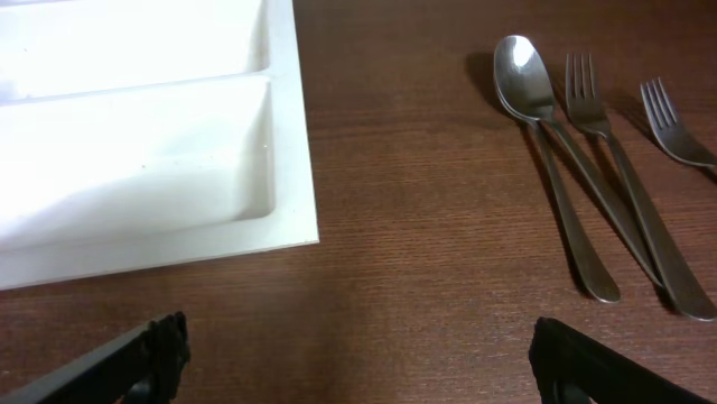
my fingertips and the fork @ 692,303, less than 0.4 m apart?
A. Yes B. No
A
Where is the spoon @ 598,282 left-right relative to the gripper fingers, and how far?
A. right: 0.13 m B. left: 0.13 m
A
How much distance separates the camera from the spoon @ 598,282?
A. 0.19 m B. 0.38 m
A
